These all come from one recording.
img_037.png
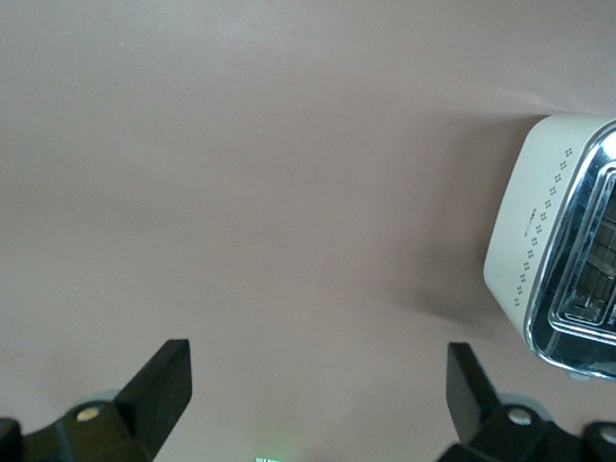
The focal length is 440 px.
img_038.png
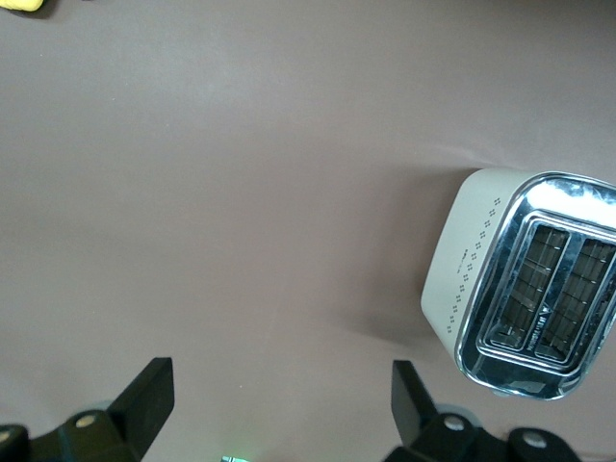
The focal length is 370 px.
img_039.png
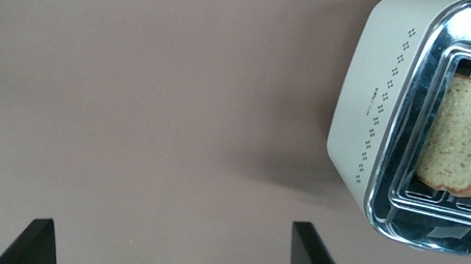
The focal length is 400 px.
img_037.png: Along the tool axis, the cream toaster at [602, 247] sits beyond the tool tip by 26.0 cm.
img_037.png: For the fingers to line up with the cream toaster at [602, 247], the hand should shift 26.1 cm right.
